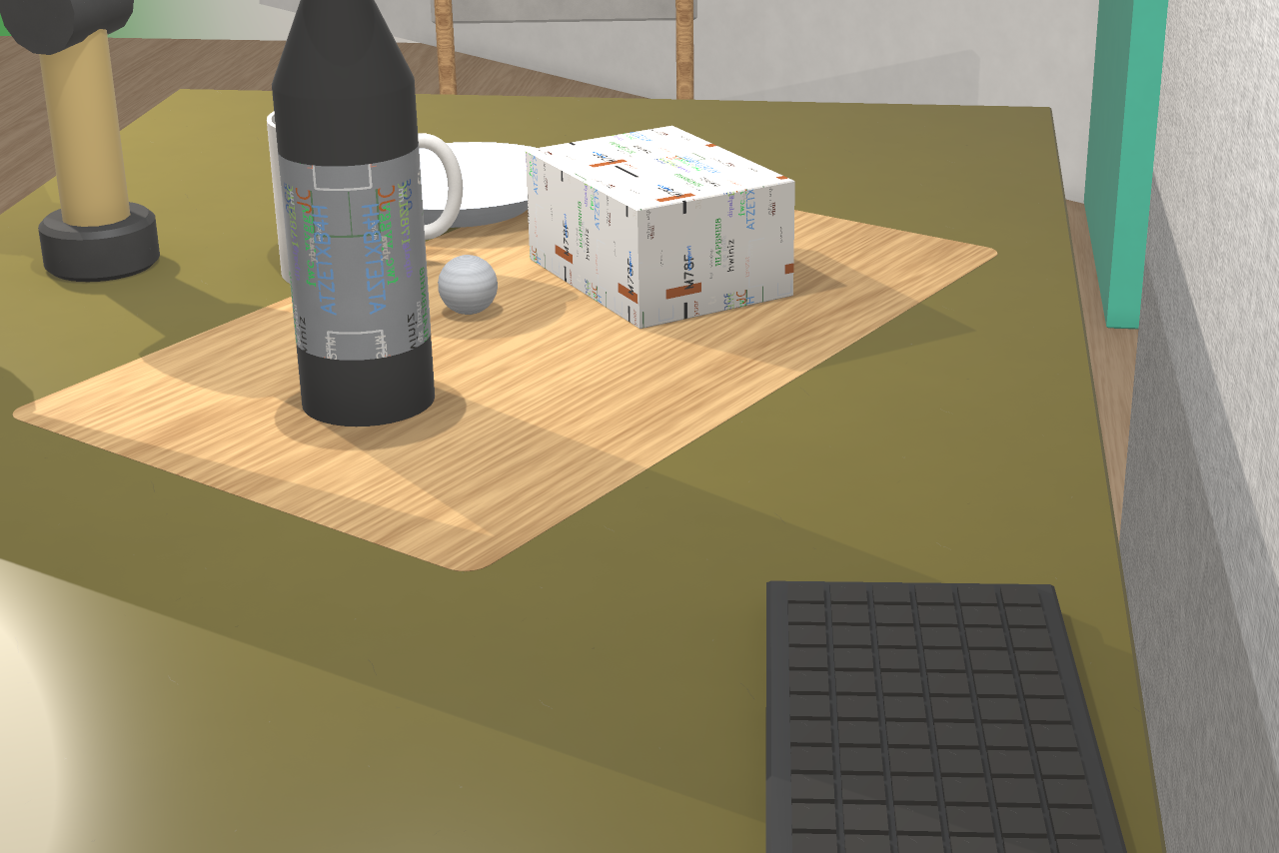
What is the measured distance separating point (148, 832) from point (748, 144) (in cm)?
97.6

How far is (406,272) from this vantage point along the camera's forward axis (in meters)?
1.080

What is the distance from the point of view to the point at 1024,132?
1626 mm

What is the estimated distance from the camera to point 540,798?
2.530 ft

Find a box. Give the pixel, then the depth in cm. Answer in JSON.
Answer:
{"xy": [660, 224], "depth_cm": 121.1}

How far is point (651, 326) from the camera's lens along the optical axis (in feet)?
4.051

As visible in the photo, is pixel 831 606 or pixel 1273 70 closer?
pixel 831 606

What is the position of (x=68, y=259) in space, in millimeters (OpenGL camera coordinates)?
(-382, 112, -1322)

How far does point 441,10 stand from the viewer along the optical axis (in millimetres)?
3105

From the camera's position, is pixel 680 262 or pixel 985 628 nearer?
pixel 985 628

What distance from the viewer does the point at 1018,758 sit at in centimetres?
76.0

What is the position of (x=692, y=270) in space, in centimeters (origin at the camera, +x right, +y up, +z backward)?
(3.3, 9.8, -123.5)

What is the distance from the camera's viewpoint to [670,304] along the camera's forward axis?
1235 millimetres

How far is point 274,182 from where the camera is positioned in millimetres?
1301

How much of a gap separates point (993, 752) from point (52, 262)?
812 mm

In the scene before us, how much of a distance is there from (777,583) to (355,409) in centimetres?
30.8

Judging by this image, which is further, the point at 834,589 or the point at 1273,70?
the point at 1273,70

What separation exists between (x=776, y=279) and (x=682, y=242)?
0.079m
